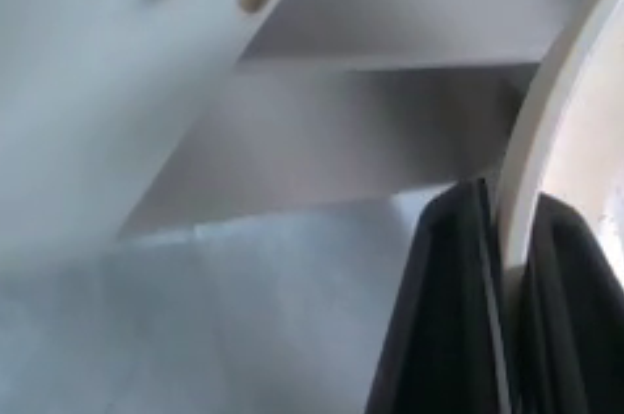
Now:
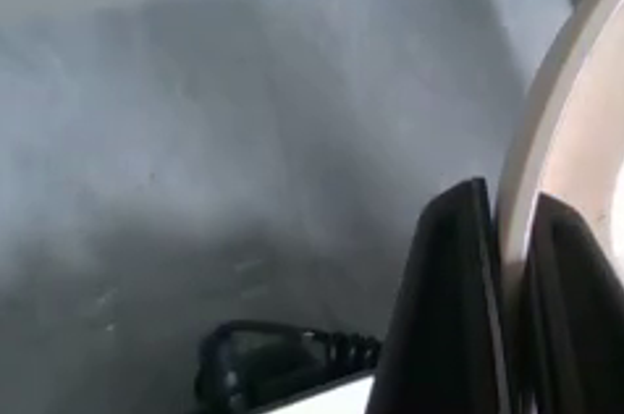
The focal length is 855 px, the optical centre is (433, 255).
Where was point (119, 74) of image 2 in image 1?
[77, 321]
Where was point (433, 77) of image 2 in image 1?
[358, 304]
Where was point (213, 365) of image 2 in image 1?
out of view
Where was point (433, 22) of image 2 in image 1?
[355, 257]
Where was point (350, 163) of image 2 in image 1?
[287, 386]
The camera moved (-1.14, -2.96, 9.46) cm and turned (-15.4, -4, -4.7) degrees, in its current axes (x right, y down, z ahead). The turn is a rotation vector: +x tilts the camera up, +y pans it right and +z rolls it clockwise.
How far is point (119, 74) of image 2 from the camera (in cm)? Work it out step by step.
Match in image 1: (77, 321)
Lens distortion: small
Corrected for the turn = (77, 321) rotated by (15.4, 4, 4.7) degrees = (144, 63)
Parallax in x = 144 - 119 = 25 px
Pixels from centre = 144 - 433 = -289 px
Depth = (focal length × move right - pixels from centre × move ahead) / parallax = (855 × (-1.14) - (-289) × 9.46) / 25 = (-974.7 - (-2733.94)) / 25 = 1759.24 / 25 = 70.4 cm
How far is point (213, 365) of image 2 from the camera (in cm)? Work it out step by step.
Match in image 1: out of view, so can't triangulate
Depth by eye ≈ 54.3 cm
